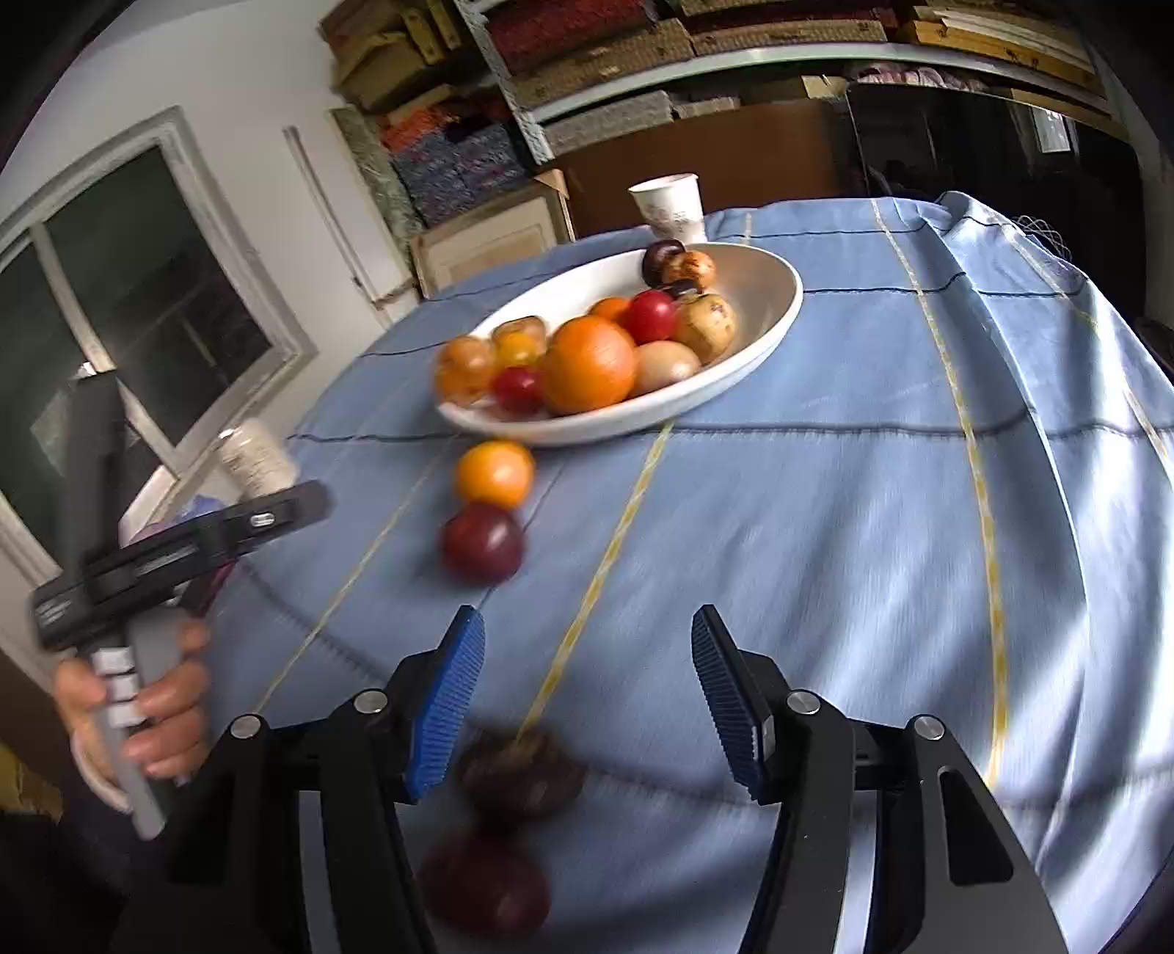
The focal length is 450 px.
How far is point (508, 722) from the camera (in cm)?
15.3
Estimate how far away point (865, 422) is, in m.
0.19
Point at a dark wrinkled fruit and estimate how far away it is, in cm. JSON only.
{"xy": [523, 780], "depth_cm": 11.3}
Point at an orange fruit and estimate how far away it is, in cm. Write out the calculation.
Position in the image: (588, 365)
Edges: (539, 372), (635, 353)
Span in pixels = √((635 - 539)² + (372 - 353)²) = 98 px
Physical span ≈ 4.4 cm
Depth = focal length · physical span / span in pixels = 450 · 4.4 / 98 = 20.2 cm
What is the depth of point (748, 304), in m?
0.28
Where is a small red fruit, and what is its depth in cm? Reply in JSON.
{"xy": [650, 319], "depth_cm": 21.7}
